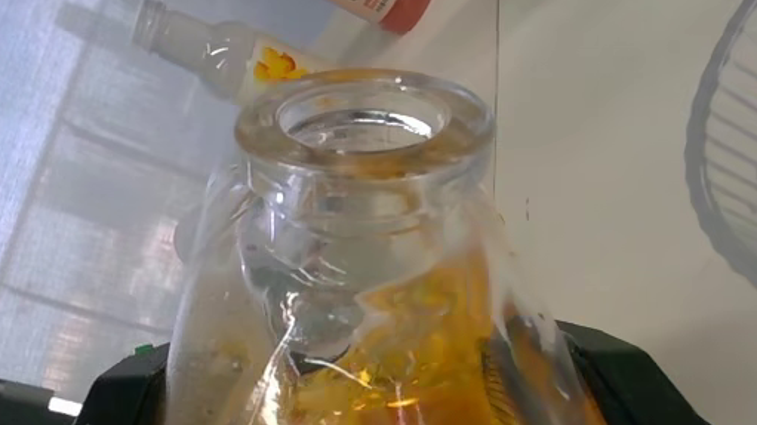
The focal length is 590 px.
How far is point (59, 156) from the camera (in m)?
0.73
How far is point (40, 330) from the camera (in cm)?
67.3
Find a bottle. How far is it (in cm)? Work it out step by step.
Location: (239, 61)
Endpoints: (212, 90), (242, 24)
Size in pixels = √((242 − 212)² + (90 − 24)²) = 72 px
True size ≈ 5.7 cm
Depth = focal length × true size / size in pixels = 590 × 5.7 / 72 = 46.7 cm
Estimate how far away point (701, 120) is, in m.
0.18
